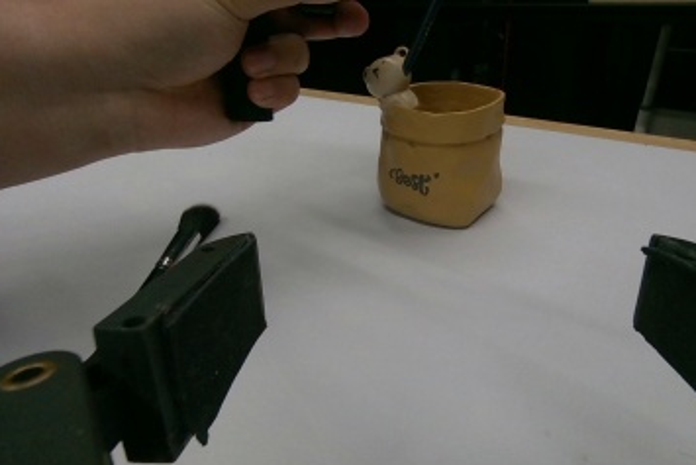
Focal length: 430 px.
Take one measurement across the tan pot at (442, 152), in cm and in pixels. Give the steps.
Actual size ≈ 9.8 cm
Edge pixels: (427, 223), (434, 84)
Size in the image = √((434 - 427)² + (223 - 84)²) = 139 px
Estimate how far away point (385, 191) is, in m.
0.29
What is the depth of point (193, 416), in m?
0.07
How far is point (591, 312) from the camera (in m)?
0.21
